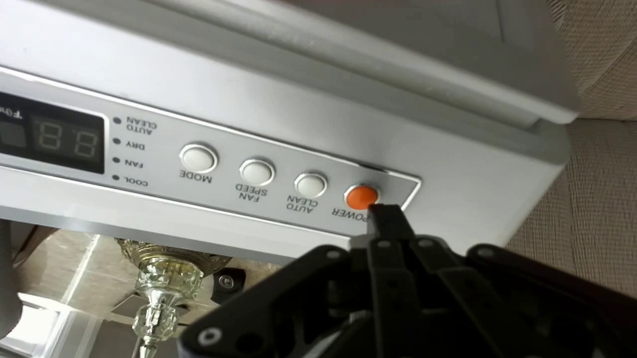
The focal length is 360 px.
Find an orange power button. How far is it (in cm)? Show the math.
Position in the image: (362, 197)
Edge pixels: (344, 197), (378, 197)
Span in pixels = 378 - 344 = 34 px
True span ≈ 1.7 cm
Distance = focal length * true span / span in pixels = 360 * 1.7 / 34 = 18.0 cm
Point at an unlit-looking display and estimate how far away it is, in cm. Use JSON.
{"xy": [59, 137], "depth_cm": 14.6}
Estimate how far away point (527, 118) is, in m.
0.175
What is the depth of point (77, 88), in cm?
13.4
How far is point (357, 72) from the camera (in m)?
0.153
